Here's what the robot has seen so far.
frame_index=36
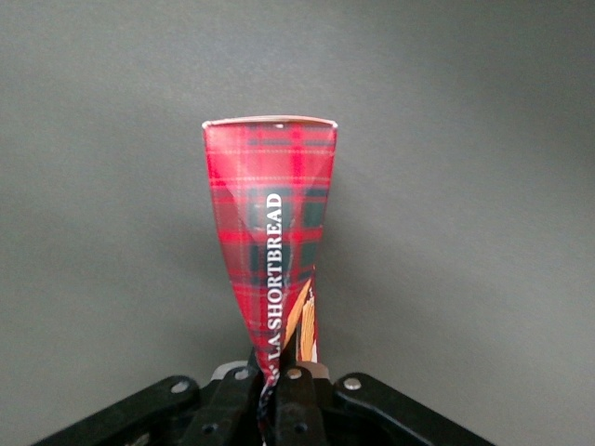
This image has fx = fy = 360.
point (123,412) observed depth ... 9.7 cm
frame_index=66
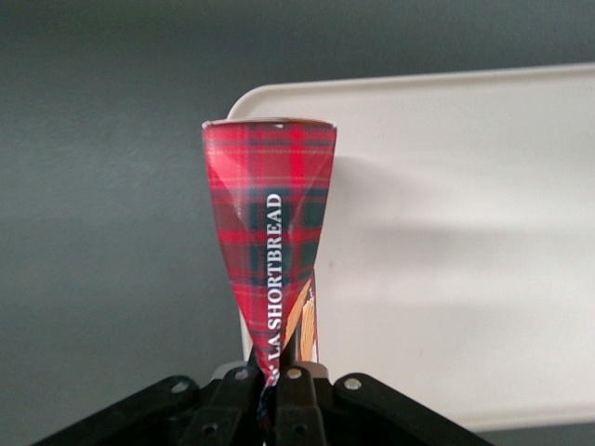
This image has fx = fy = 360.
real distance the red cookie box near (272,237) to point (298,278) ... 1.6 cm
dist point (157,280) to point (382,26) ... 24.4 cm
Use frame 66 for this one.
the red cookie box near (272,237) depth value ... 11.0 cm
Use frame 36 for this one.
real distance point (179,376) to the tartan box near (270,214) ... 5.8 cm
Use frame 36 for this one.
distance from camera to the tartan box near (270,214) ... 10.6 cm
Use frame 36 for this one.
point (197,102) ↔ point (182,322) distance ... 13.4 cm
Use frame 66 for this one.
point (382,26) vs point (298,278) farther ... Point (382,26)
